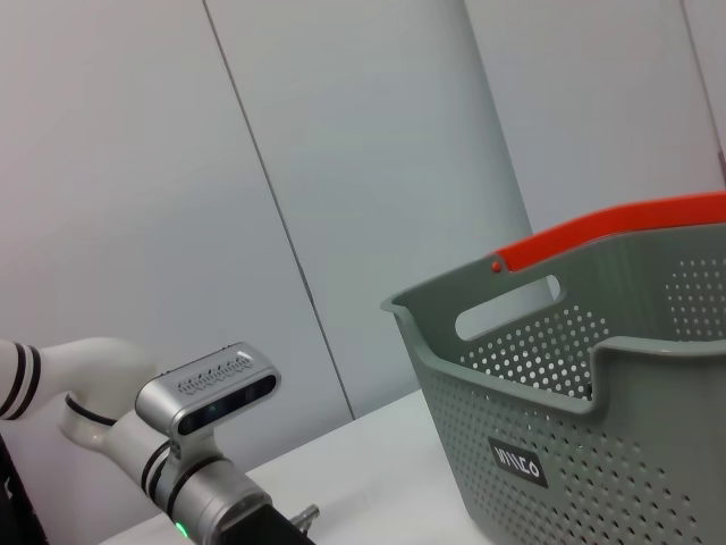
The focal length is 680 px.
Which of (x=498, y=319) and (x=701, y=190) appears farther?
(x=498, y=319)

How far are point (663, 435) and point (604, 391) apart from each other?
0.030 m

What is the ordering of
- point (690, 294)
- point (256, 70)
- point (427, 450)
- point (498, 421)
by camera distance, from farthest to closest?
1. point (256, 70)
2. point (427, 450)
3. point (690, 294)
4. point (498, 421)

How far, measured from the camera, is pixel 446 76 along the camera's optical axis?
0.954 meters

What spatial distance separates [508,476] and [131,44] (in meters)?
0.675

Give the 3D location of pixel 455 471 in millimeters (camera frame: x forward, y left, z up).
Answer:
(542, -68, -155)

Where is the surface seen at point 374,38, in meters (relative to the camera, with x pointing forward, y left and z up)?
(0.921, -0.007, 0.316)

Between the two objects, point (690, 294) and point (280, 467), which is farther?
point (280, 467)

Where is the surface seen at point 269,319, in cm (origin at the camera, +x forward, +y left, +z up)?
(90.5, 13.2, -5.9)

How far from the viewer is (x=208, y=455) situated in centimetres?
50.4

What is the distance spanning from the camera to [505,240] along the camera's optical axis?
1002 mm

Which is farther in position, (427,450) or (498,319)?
(498,319)

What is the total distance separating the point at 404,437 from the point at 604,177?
0.368 meters

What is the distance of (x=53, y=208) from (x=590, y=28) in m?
0.628

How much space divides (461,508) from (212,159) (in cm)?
52.0

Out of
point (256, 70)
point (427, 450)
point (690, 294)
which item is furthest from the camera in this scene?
point (256, 70)

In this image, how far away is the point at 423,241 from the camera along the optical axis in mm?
965

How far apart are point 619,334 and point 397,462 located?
0.265 m

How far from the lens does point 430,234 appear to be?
38.06 inches

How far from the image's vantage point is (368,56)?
920mm

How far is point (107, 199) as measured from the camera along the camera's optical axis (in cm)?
83.3

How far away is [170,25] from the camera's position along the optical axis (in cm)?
84.3

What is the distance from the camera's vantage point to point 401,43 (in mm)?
932
